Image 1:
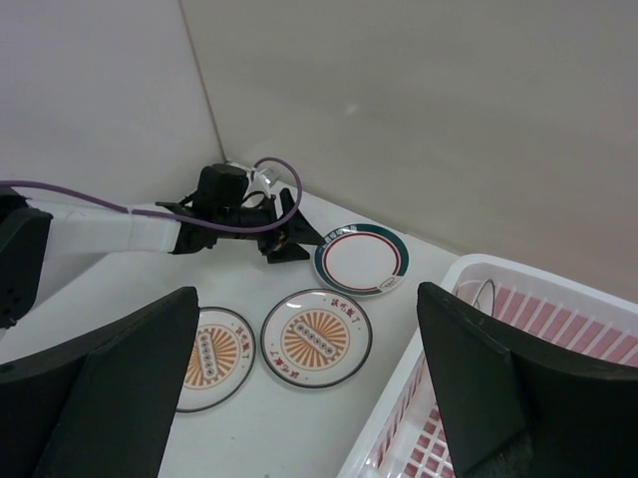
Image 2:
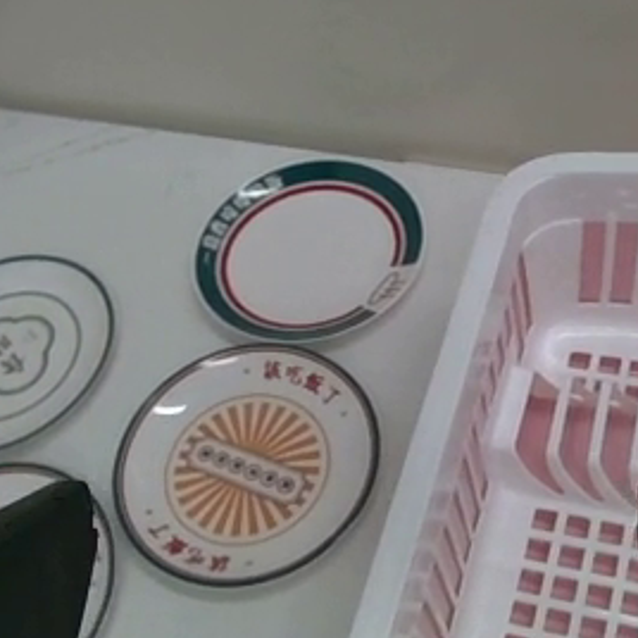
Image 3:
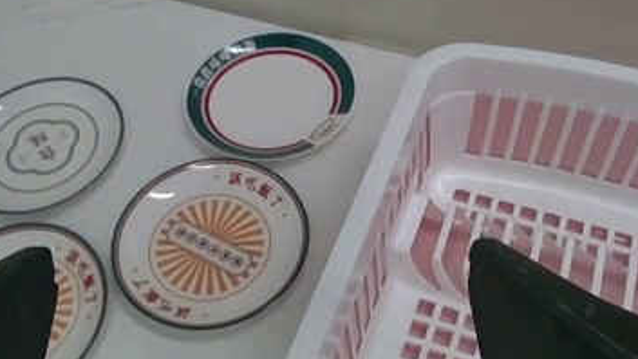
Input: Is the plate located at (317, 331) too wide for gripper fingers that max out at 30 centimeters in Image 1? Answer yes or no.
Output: No.
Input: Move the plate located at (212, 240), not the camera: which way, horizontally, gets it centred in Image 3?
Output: Right.
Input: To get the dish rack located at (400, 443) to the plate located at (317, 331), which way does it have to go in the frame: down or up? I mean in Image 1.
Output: Up.
